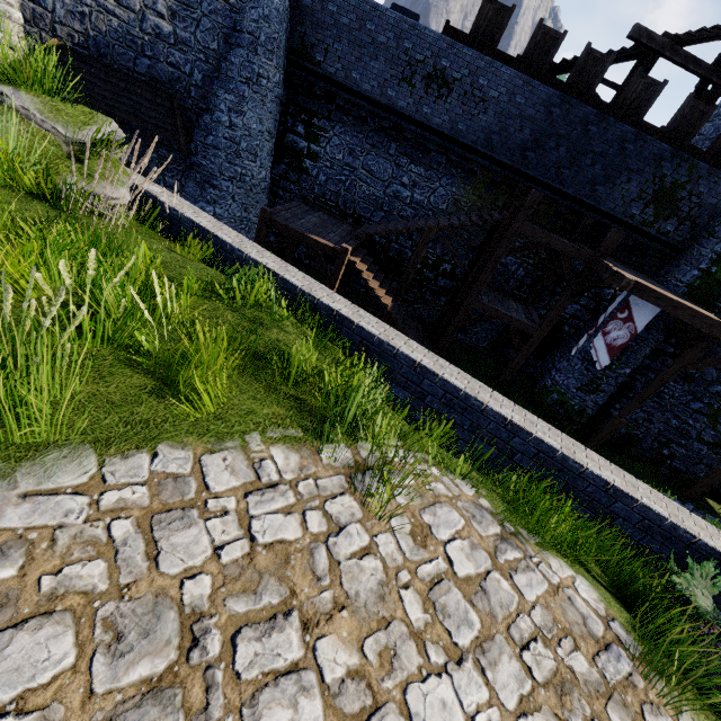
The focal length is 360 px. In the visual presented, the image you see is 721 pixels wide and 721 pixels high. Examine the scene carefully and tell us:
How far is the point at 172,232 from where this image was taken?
258 inches

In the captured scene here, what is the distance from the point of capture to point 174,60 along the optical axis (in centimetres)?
1298

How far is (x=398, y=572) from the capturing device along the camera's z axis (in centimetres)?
262

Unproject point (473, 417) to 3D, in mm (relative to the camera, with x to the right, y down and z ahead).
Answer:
(1656, 832, 5273)

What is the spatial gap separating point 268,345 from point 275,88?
45.6 feet

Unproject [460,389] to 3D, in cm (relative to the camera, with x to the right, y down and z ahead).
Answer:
(144, 41, 521)

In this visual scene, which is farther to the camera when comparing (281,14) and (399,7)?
(399,7)

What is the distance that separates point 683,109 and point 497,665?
18.7m

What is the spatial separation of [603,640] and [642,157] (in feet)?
54.0

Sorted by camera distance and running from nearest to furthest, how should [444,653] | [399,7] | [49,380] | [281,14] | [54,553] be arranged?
[54,553] → [444,653] → [49,380] → [281,14] → [399,7]

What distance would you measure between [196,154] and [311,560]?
16.4 meters

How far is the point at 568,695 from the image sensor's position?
241 centimetres

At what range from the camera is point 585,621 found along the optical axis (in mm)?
2918

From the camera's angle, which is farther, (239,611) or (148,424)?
(148,424)

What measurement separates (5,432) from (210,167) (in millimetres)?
14773

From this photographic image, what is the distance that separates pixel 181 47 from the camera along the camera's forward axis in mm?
12773

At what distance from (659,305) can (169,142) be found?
728 inches

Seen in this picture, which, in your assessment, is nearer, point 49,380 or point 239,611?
point 239,611

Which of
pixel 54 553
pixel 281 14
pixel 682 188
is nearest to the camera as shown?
pixel 54 553

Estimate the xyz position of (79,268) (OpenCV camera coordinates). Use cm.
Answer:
(-305, -100, 391)

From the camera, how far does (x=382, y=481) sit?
3.09 metres

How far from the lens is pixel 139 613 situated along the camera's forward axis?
74.8 inches

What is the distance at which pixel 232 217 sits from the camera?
1518 centimetres
